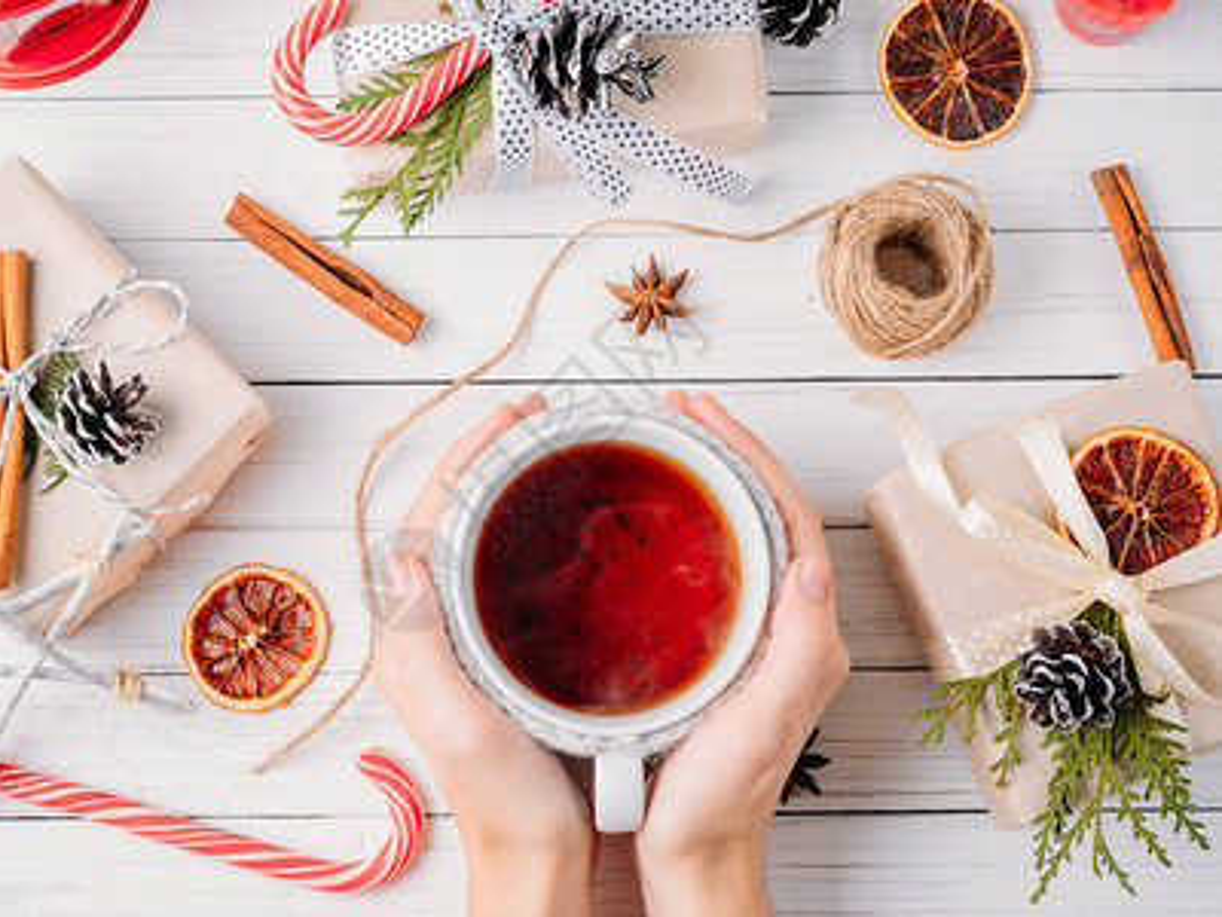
camera to the twine bow on gift box at pixel 25,386 distance pls
Answer in a sentence.
The twine bow on gift box at pixel 25,386 is at a depth of 20.0 inches.
At what distance from the camera does the green pine sprig at pixel 1086,768 appear? Answer in a sentence.
The green pine sprig at pixel 1086,768 has a depth from the camera of 19.5 inches.
Depth to the white enamel mug, please. Answer in a sentence.
From the lens, the white enamel mug is about 17.5 inches away.
Tell me the distance between the camera and pixel 899,732. Answer in a sentence.
The camera depth at pixel 899,732 is 20.9 inches.
Please tell me the depth of the candy cane at pixel 212,835 as seen from the camera. Answer in a sentence.
The depth of the candy cane at pixel 212,835 is 20.6 inches.
